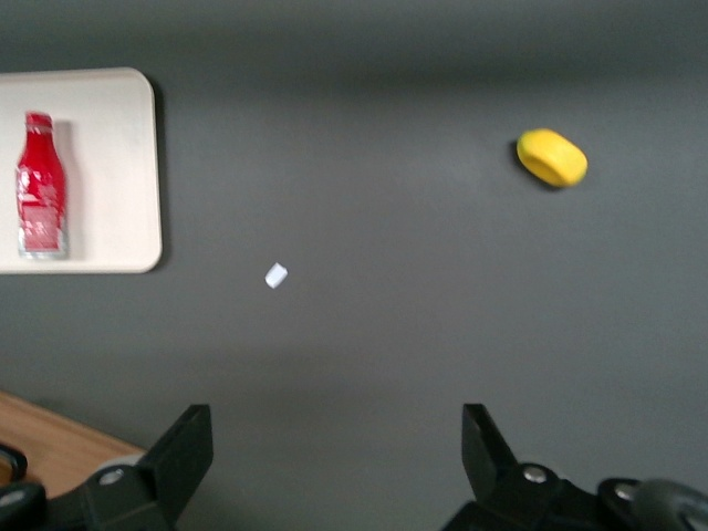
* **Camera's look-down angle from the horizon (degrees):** 84°
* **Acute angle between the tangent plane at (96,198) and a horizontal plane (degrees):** 1°
